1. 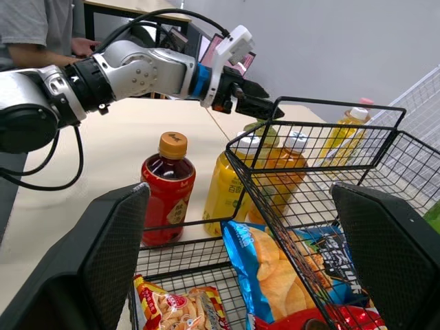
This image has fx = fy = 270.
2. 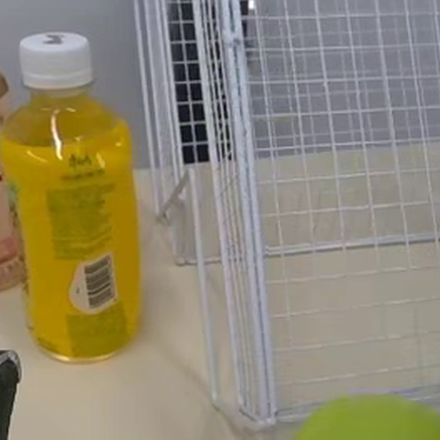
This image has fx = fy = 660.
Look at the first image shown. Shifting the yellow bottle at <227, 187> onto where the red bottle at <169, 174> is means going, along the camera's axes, 2.6 inches left, 0.7 inches up and 1.6 inches back.
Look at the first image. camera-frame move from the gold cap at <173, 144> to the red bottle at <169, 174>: 0.3 inches left, 1.2 inches down and 0.4 inches forward
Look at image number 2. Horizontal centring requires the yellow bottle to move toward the right.
